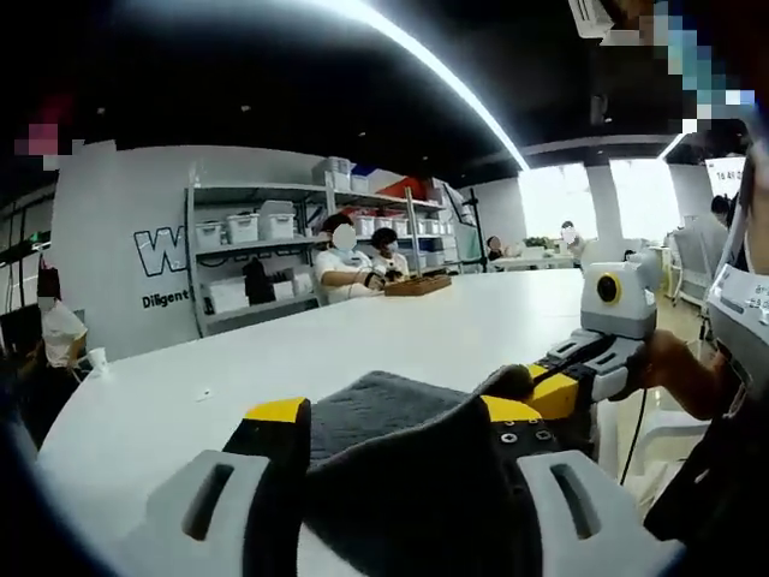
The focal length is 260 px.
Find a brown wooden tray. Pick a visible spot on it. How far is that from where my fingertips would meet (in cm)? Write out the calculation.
Where the fingertips would meet: pixel (383, 386), depth ≈ 12.4 cm
Brown wooden tray: pixel (417, 287), depth ≈ 126.5 cm
Ahead = object depth - fingertip depth = 126.5 - 12.4 = 114.1 cm
Right of the fingertips ≈ 14.5 cm
Down from the fingertips ≈ -5.4 cm
Straight-line distance = √(ahead² + right² + down²) = √(114.1² + 14.5² + (-5.4)²) = 115.1 cm
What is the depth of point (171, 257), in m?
1.821
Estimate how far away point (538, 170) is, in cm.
477.6
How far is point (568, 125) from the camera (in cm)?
299.1
